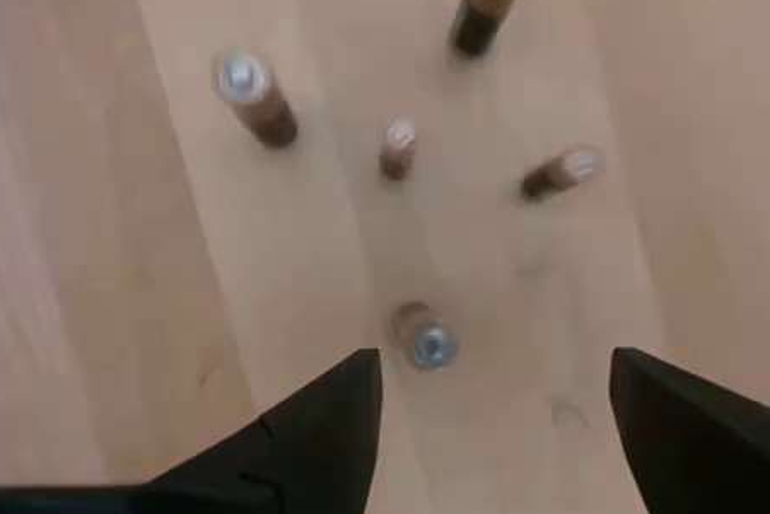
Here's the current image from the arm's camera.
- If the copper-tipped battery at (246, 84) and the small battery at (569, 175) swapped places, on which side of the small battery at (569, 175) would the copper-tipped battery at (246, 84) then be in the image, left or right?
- right
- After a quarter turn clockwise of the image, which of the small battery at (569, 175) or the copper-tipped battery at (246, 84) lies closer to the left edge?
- the small battery
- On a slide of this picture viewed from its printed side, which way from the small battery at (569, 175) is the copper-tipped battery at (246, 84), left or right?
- left
